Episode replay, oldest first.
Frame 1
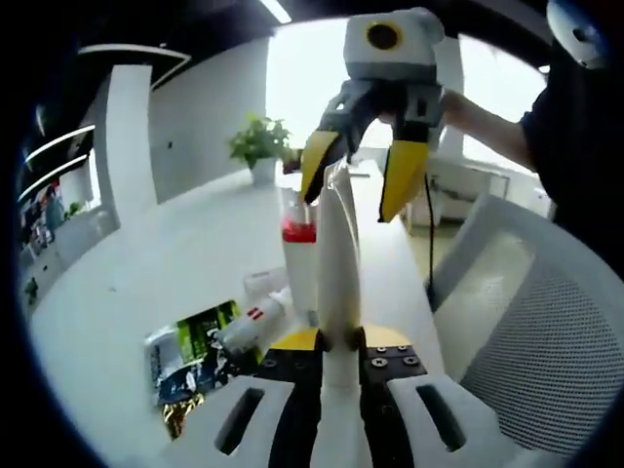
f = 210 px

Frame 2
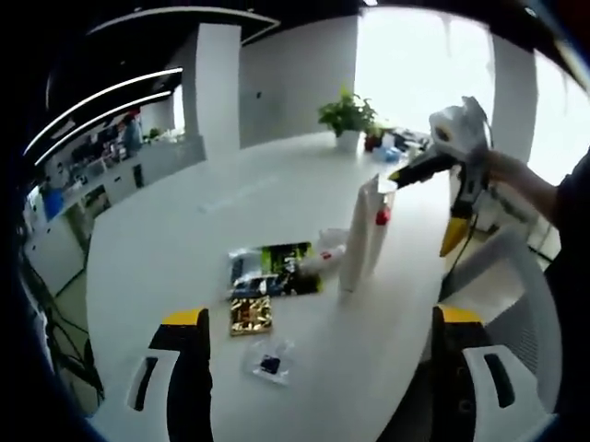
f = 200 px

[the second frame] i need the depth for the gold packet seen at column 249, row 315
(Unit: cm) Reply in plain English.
25 centimetres.
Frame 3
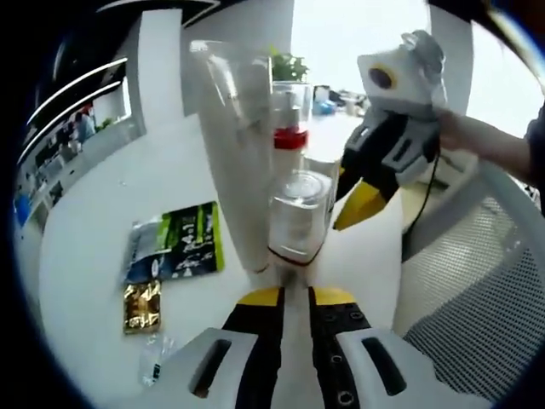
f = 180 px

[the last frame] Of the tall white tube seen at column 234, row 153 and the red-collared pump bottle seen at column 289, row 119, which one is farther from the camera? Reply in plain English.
The red-collared pump bottle lies farther out.
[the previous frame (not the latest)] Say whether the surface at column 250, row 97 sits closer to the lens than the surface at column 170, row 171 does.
Nope
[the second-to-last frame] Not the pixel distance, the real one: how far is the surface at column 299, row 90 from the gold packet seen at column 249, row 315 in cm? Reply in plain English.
I'd say 283 centimetres.
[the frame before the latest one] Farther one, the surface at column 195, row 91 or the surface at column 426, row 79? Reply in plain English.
The surface at column 195, row 91 is farther.
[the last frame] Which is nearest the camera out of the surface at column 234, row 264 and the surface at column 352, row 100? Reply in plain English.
The surface at column 234, row 264 is nearer.
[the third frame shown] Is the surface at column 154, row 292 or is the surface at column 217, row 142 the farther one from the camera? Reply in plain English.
That's the surface at column 154, row 292.
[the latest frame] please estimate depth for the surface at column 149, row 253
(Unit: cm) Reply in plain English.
Approximately 18 centimetres.
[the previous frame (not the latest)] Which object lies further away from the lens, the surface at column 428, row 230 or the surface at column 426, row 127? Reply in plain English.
That would be the surface at column 426, row 127.
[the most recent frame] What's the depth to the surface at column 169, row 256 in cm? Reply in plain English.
Close to 18 centimetres.
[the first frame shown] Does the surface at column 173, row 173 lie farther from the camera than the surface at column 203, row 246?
Yep
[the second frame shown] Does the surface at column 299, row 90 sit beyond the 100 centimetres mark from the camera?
Yep
